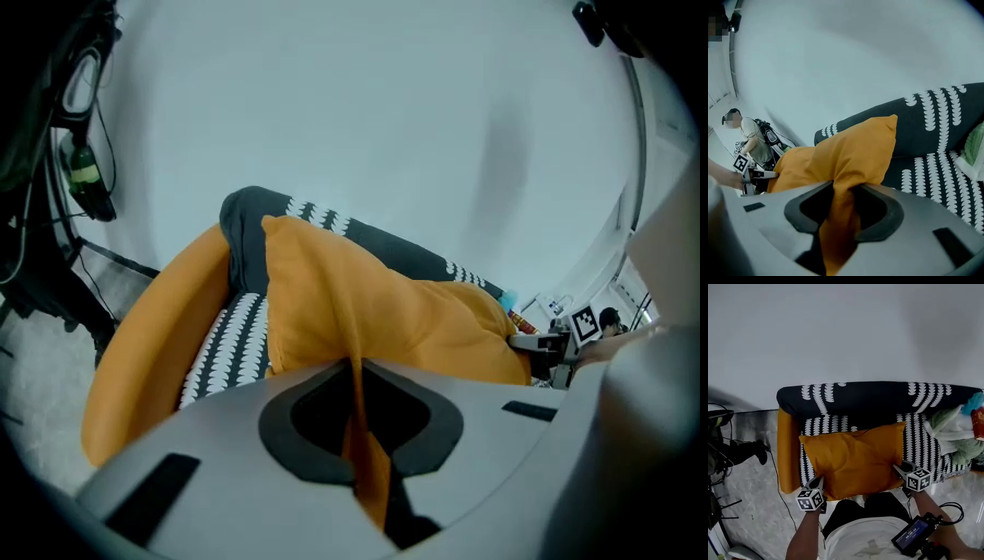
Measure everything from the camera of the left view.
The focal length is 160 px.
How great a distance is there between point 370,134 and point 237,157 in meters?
0.36

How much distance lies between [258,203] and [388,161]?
0.37 meters

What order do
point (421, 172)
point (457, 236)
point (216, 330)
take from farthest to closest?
point (457, 236) → point (421, 172) → point (216, 330)

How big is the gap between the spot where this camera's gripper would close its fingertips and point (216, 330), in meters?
0.45

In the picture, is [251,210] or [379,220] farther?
[379,220]

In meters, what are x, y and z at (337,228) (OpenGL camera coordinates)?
(-0.041, 0.145, -0.458)

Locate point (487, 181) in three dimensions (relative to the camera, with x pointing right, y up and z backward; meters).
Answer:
(0.465, 0.334, -0.416)

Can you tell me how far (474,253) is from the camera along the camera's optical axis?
2.016 ft

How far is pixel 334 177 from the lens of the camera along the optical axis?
412 mm

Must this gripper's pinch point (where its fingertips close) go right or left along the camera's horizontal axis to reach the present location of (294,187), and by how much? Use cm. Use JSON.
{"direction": "left", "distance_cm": 16.8}

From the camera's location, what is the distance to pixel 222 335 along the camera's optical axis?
0.35 m

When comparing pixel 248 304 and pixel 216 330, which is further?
pixel 248 304

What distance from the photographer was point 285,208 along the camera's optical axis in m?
0.41

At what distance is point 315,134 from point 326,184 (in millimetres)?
135

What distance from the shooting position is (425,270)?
574 millimetres

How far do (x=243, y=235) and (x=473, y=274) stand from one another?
36.29 inches

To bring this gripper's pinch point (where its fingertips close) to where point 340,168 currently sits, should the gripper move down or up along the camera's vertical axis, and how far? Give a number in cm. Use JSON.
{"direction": "up", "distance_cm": 35.5}

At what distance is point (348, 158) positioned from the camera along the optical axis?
0.38 meters

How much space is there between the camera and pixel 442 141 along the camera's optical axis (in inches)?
13.71

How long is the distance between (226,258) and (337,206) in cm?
35.0

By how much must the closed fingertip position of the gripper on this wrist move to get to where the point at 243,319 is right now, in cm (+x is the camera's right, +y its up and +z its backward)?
(-31.5, -6.4, -30.2)

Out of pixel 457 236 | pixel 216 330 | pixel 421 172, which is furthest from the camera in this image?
pixel 457 236

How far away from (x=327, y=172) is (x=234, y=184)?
274 millimetres

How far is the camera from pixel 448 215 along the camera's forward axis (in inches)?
19.83

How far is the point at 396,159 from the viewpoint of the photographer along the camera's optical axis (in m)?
0.39

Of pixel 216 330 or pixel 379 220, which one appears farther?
pixel 379 220

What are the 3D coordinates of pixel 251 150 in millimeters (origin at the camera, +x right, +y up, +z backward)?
(-267, 342, -331)
